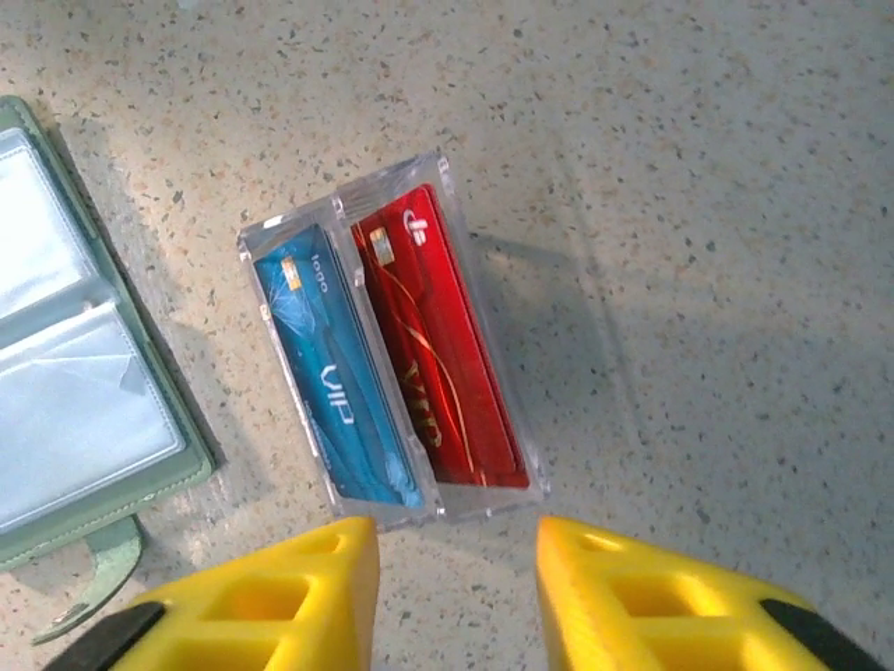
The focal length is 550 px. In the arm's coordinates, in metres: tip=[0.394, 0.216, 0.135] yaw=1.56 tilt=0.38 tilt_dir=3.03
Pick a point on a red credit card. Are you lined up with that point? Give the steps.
Red credit card: pixel (421, 301)
Where the gripper would land: (446, 434)
Gap right in the picture ~ -0.007 m
Gap up in the picture ~ 0.041 m
Picture right, in the arm's axes = (cos(yaw), sin(yaw)) = (cos(1.56), sin(1.56)) = (0.011, 1.000)
Picture up, in the arm's axes = (-sin(yaw), cos(yaw)) = (-1.000, 0.011)
Move = gap right * picture right + gap up * picture up = -0.007 * (0.011, 1.000) + 0.041 * (-1.000, 0.011) = (-0.041, -0.007) m
New position = tip + move = (0.394, 0.216) + (-0.041, -0.007) = (0.353, 0.209) m
Length of the move = sqrt((-0.041)**2 + (-0.007)**2) = 0.042 m
Lined up (within 0.02 m)? 0.042 >= 0.02, so no
